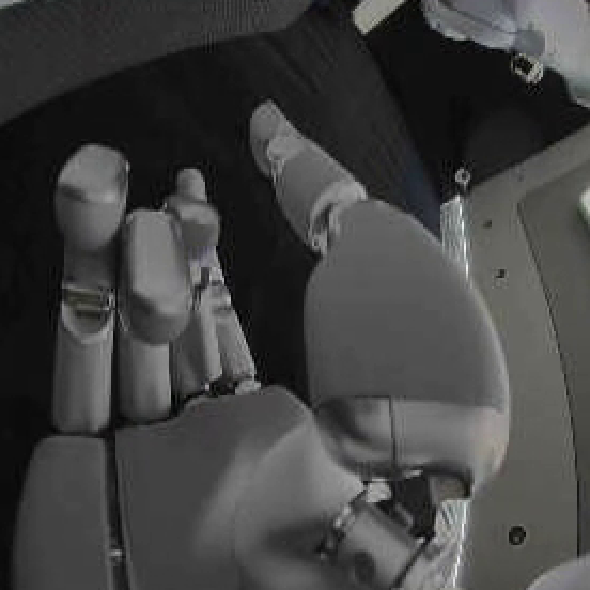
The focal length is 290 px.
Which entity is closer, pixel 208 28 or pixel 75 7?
pixel 75 7

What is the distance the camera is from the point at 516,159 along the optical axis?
2.271 metres

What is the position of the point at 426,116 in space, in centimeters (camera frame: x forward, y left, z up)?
(235.6, -129.1, 129.1)

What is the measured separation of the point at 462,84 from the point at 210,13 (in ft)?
8.819

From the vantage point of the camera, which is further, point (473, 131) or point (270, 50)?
point (473, 131)

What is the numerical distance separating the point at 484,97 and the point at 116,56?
2935mm

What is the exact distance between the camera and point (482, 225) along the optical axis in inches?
88.93

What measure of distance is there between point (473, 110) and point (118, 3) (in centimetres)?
294.7

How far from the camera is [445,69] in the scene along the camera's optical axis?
80.85 inches

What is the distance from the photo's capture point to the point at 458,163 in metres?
2.503

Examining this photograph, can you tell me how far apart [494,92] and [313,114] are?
2.032 meters

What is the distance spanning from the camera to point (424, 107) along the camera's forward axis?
7.603ft

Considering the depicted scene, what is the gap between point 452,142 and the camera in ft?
7.904

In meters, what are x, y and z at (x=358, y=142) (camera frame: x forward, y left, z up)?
(1.666, -0.411, 0.751)

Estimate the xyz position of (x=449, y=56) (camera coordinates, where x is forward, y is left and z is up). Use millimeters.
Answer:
(1974, -1440, 1593)

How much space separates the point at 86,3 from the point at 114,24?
5.6 cm

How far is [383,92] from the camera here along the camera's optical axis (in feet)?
6.921

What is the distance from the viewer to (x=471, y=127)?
2.269m

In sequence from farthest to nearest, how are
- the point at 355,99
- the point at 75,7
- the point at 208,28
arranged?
the point at 355,99 → the point at 208,28 → the point at 75,7

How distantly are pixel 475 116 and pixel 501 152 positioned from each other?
1.352 ft

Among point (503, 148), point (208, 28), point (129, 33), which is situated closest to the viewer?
point (129, 33)

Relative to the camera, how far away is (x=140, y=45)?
0.260 metres

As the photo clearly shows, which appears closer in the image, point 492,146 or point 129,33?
point 129,33
